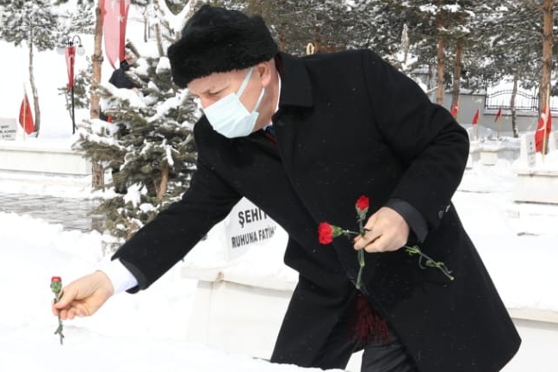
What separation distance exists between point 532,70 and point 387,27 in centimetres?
988

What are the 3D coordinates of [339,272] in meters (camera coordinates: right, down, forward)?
(0.18, 0.26, 2.60)

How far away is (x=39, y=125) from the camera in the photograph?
34.7m

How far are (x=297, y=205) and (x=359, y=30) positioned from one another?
102 feet

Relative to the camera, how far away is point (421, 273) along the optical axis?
2560 millimetres

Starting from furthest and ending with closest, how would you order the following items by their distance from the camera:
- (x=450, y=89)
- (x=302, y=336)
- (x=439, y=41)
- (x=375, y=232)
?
(x=450, y=89) → (x=439, y=41) → (x=302, y=336) → (x=375, y=232)

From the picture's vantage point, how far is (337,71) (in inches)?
99.9

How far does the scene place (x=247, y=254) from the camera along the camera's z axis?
5491 millimetres

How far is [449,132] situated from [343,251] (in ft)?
1.42

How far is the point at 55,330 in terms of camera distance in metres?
2.72

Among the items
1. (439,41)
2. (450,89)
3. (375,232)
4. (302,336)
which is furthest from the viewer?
(450,89)

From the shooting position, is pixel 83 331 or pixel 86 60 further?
pixel 86 60

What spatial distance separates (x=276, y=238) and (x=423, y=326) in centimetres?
336

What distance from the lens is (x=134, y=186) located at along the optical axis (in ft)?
26.6

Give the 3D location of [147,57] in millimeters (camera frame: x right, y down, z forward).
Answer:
(-1246, -1215, 8151)

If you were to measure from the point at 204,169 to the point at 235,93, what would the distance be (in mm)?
388

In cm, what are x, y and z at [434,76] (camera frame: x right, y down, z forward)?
(693, -493, 4152)

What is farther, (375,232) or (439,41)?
(439,41)

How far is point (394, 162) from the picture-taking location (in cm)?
256

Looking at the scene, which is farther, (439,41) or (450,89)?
(450,89)

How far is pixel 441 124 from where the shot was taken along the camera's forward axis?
2.48 m

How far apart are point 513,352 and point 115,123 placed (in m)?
6.05

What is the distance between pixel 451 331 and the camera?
2.57 meters
